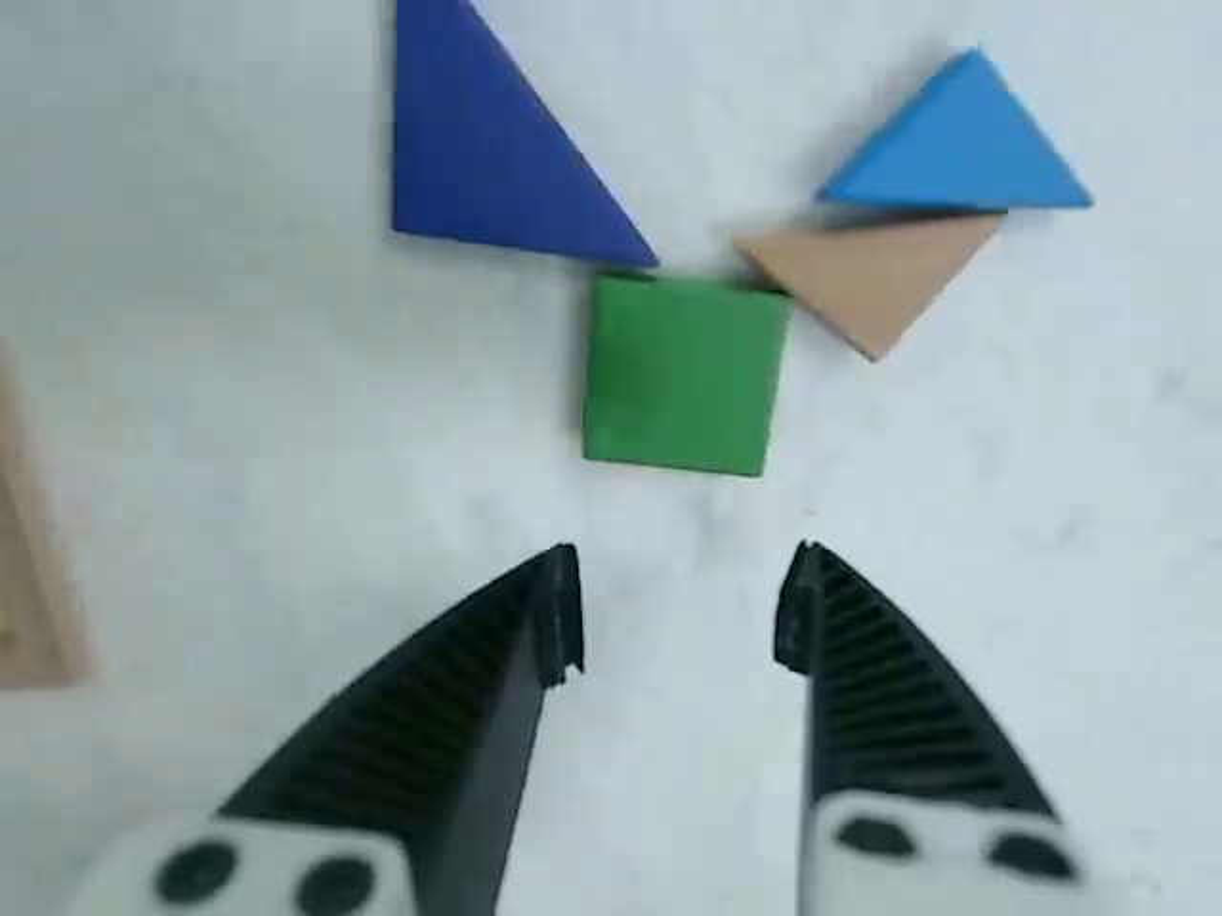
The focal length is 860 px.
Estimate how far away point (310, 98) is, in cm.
15.1
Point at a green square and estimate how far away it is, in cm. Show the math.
Position in the image: (684, 371)
Opposite edges: (586, 362), (778, 380)
Size in pixels = sqrt((778 - 586)**2 + (380 - 362)**2) = 193 px
Physical size ~ 3.5 cm
Depth = focal length * physical size / size in pixels = 860 * 3.5 / 193 = 15.6 cm
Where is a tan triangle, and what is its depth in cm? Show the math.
Position in the image: (871, 277)
Opposite edges: (868, 225), (884, 356)
Size in pixels = sqrt((884 - 868)**2 + (356 - 225)**2) = 132 px
Physical size ~ 2.3 cm
Depth = focal length * physical size / size in pixels = 860 * 2.3 / 132 = 15.0 cm
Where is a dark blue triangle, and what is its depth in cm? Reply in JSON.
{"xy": [485, 151], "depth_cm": 14.5}
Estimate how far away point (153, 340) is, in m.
0.167
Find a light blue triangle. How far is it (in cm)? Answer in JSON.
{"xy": [955, 144], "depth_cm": 14.1}
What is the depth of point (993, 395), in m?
0.165
